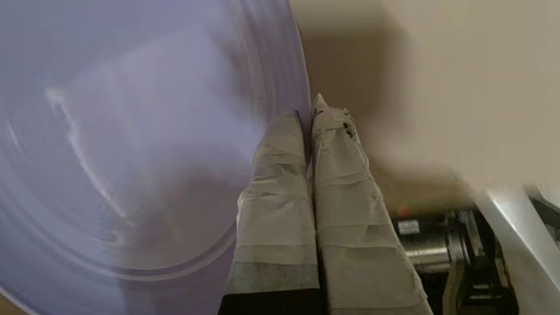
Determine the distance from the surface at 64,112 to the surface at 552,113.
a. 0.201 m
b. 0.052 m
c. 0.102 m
a
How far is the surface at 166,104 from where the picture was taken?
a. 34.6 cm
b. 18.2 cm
b
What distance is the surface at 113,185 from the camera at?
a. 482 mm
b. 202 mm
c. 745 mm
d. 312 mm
b
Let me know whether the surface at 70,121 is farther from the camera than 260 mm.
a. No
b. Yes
a
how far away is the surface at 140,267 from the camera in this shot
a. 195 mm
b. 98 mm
a
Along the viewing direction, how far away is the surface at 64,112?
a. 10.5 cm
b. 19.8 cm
b
